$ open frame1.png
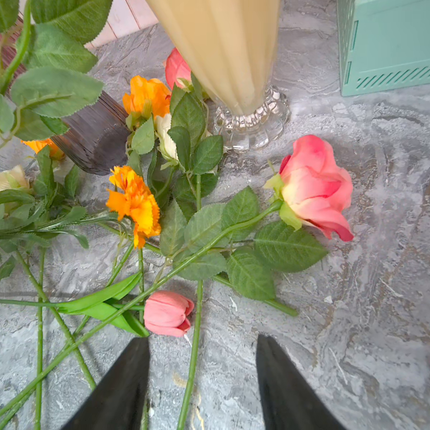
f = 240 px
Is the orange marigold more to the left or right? Left
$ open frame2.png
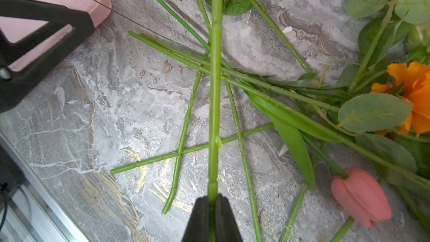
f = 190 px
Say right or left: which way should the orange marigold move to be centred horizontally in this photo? Left
